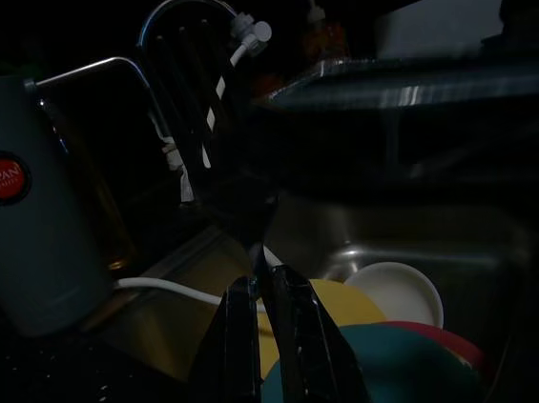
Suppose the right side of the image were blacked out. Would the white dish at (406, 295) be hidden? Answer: yes
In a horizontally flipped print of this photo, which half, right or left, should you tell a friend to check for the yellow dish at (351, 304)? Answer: left
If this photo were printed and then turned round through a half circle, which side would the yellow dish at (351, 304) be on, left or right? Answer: left
